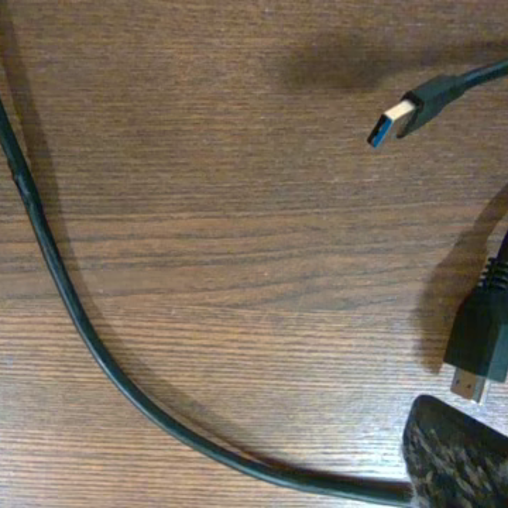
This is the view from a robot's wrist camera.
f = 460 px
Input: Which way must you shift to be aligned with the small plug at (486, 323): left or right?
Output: Right
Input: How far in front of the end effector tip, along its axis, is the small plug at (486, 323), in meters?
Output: 0.064 m
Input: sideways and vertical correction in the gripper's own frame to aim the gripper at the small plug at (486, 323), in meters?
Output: Right 0.104 m, down 0.021 m
